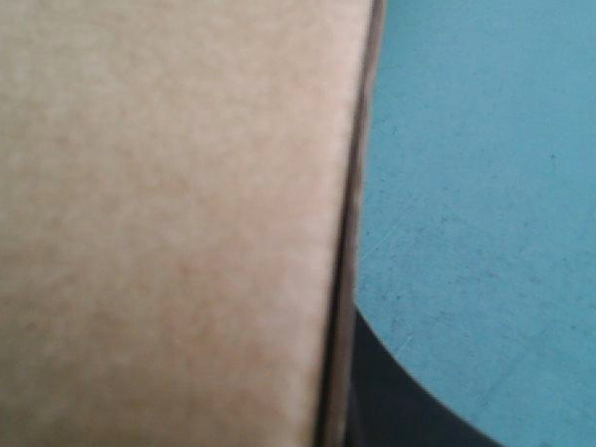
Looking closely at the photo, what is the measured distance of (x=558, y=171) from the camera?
0.802 feet

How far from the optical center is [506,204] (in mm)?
240

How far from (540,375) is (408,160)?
0.375 ft

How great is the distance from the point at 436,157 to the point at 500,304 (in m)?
0.077

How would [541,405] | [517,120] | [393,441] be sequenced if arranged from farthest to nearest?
[517,120], [541,405], [393,441]

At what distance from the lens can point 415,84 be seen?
0.260 m

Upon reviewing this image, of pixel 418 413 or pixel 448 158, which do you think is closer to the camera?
pixel 418 413

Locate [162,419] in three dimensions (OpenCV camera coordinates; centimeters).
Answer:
(-1.6, 2.3, 5.9)

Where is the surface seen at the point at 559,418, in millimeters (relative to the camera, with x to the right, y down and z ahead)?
(112, 83, 213)

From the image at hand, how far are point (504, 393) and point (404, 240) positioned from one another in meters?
0.078

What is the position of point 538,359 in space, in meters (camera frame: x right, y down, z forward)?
(0.107, 0.060, 0.220)

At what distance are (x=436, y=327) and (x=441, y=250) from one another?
3.6cm

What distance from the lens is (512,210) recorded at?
9.41 inches

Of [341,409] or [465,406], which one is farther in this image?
[465,406]

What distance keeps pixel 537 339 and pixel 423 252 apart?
0.062 m

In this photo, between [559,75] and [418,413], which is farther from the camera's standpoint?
[559,75]

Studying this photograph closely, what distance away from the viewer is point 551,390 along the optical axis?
21.6cm

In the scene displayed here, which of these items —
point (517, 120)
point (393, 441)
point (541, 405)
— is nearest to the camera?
point (393, 441)

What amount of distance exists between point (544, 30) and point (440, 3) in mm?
60

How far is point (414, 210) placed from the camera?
0.240 meters

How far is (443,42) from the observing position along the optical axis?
26.7 centimetres

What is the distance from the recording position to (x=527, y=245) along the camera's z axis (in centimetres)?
23.4

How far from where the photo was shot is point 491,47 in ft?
0.873
